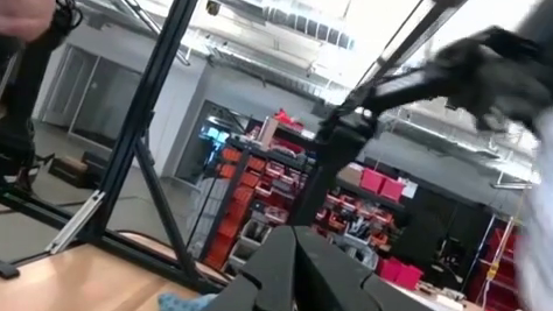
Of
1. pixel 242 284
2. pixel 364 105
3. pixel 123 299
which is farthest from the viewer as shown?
pixel 364 105

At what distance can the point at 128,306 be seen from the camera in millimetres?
562

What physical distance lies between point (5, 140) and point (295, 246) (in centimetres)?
89.6

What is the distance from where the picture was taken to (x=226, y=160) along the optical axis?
2.692 metres

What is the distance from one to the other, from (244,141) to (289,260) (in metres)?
2.543

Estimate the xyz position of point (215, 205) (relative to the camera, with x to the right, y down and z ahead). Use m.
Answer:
(-0.441, 0.360, 2.642)

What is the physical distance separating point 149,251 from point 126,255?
0.056 metres

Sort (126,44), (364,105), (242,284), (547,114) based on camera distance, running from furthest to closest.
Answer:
(126,44), (364,105), (547,114), (242,284)

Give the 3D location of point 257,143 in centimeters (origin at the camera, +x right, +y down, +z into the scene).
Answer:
(-13.8, -7.6, 259.0)

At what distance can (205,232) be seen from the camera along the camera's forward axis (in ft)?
8.542

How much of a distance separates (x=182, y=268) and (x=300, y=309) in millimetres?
715

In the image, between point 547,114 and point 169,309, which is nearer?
point 547,114

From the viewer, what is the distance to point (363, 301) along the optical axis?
0.061 m

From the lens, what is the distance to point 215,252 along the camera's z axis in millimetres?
2577

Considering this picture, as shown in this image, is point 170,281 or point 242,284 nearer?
point 242,284

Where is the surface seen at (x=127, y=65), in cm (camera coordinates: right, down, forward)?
(-191.2, -114.5, 475.3)

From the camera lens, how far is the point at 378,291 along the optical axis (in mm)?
65

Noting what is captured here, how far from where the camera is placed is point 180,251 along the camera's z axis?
748 millimetres

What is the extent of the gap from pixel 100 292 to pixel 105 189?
23.9 centimetres

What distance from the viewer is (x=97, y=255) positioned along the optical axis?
703 millimetres

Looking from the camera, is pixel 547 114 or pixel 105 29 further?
pixel 105 29

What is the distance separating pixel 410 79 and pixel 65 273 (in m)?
0.613

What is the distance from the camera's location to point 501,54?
0.436m
